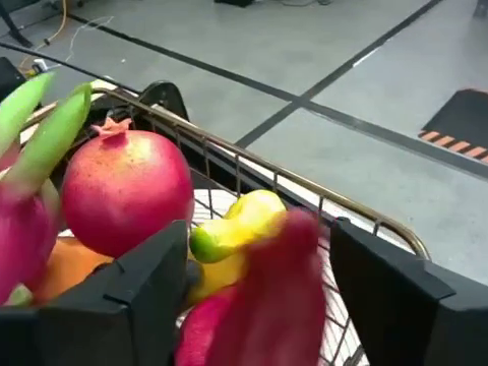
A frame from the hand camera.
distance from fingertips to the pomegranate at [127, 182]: 4 in
